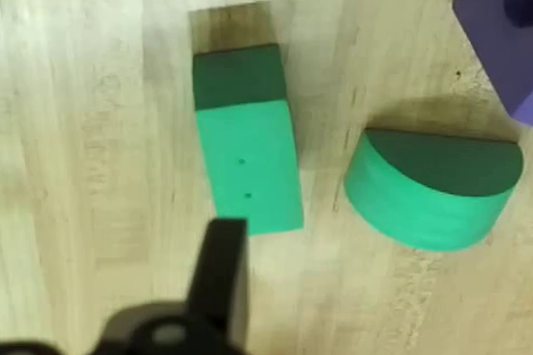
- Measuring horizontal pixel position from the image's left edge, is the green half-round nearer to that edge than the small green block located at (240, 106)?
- no
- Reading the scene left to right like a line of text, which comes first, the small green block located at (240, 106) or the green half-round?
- the small green block
